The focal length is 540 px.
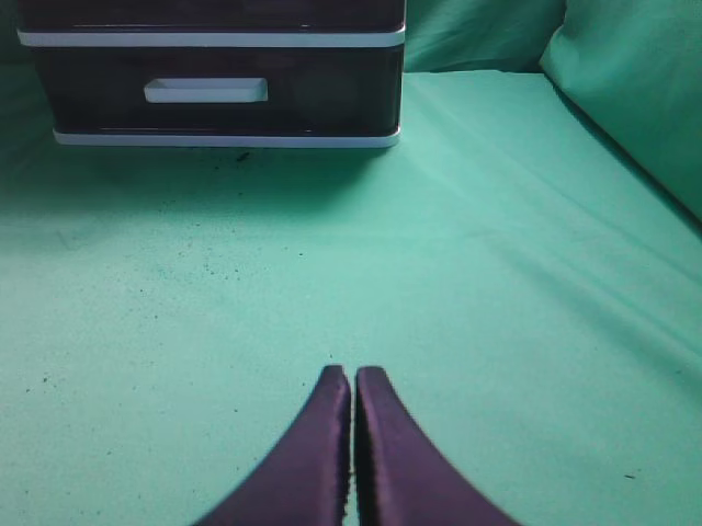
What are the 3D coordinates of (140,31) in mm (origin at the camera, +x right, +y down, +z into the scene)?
(-167, -167, 426)

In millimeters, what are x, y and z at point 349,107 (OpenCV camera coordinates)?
(-3, -114, 453)

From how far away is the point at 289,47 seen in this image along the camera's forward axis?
433 millimetres

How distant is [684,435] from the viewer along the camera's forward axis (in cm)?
23.6

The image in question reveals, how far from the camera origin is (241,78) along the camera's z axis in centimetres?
45.3

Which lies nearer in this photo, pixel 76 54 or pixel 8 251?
pixel 8 251

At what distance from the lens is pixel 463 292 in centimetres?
31.3

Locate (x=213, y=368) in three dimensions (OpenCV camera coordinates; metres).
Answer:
(-0.071, 0.064, 0.275)

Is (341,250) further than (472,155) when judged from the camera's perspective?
No

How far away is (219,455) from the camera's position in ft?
0.78

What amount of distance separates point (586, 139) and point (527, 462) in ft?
1.06

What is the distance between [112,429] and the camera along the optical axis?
24.9 cm

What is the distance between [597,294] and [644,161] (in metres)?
0.17

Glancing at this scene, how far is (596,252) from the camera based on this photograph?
339 mm

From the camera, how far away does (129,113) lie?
47.0 cm

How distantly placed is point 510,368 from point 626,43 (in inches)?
13.36

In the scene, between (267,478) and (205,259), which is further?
(205,259)

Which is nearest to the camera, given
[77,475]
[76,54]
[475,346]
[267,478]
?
[267,478]

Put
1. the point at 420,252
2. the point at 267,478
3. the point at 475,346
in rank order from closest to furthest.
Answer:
the point at 267,478 → the point at 475,346 → the point at 420,252

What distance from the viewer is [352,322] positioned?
0.30 metres

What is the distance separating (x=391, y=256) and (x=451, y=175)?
0.371 feet

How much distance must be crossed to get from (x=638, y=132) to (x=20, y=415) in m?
0.45

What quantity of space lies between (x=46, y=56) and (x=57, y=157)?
0.277 ft
